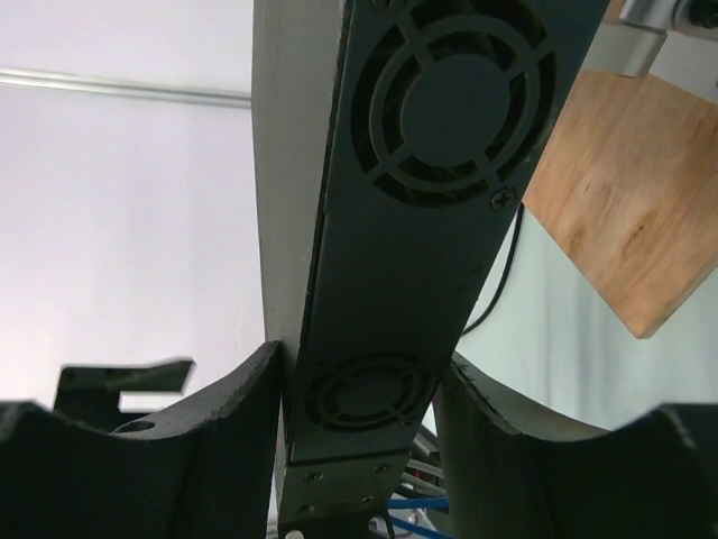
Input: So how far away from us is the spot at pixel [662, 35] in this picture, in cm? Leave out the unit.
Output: 28.0
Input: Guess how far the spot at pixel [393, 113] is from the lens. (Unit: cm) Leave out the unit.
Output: 7.4
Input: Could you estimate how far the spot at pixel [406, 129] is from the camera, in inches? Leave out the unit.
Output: 3.0
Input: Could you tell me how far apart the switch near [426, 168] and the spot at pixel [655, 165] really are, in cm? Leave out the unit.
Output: 34.8
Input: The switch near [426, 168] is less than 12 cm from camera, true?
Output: Yep.
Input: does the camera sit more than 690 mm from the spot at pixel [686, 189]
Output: Nope.
